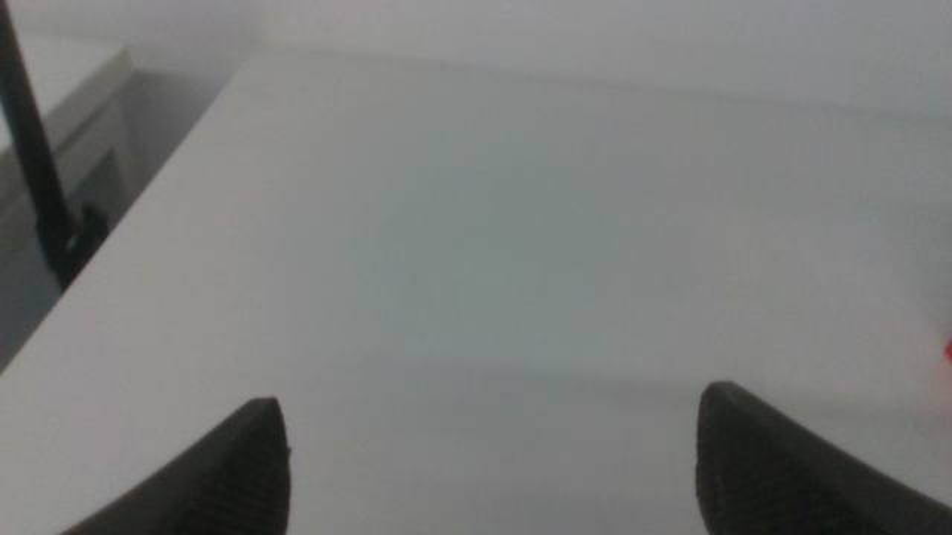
Question: is the dark post located at (37, 164) left of the jaws
Return a boolean.
Answer: True

Question: How far does the arm still need to advance before the fingertips are even with the dark post located at (37, 164)? (Unit: inches) Leave out the unit.
Answer: 11.6

